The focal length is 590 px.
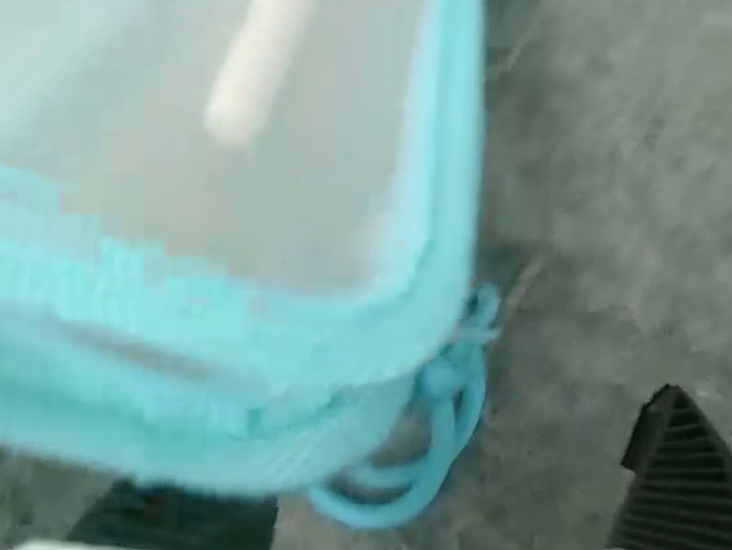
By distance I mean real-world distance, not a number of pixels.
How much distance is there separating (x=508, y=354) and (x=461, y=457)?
0.096 feet

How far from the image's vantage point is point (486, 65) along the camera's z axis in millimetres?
180

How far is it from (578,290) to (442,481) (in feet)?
0.203

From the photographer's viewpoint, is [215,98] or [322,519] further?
[322,519]

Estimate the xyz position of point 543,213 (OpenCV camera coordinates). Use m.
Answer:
(0.050, -0.017, 0.165)

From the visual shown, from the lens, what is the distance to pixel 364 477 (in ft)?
0.482

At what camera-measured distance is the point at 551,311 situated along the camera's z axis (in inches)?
6.20

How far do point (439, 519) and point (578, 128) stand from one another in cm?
11.5

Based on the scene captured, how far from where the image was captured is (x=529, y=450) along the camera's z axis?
14.8 centimetres

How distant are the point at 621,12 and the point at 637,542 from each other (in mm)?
161

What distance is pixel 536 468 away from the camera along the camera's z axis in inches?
5.79

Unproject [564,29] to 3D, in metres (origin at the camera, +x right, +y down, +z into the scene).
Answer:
(0.061, -0.075, 0.182)

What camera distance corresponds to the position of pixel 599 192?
0.545 ft

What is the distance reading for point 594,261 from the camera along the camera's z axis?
161mm

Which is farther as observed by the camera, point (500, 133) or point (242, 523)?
point (500, 133)

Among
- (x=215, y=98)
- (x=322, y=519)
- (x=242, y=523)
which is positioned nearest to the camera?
(x=242, y=523)

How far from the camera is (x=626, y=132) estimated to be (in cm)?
17.1

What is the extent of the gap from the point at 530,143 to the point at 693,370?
7.5 cm

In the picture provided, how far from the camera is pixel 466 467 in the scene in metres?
0.148

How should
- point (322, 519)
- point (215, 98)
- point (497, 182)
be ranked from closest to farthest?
point (215, 98), point (322, 519), point (497, 182)

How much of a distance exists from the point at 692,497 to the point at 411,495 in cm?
7.2

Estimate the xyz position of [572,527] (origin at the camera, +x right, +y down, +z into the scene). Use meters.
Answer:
(0.050, 0.061, 0.143)
